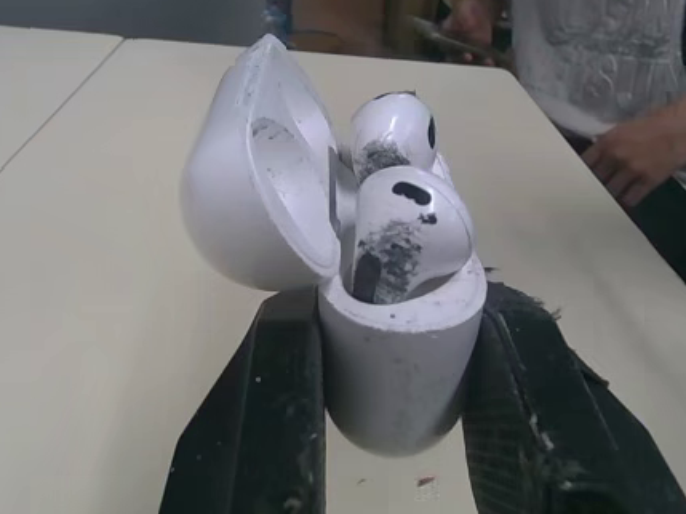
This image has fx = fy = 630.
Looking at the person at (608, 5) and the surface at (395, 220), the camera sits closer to the surface at (395, 220).
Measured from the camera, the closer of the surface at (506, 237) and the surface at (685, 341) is the surface at (685, 341).
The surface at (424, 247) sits 69 mm from the camera.
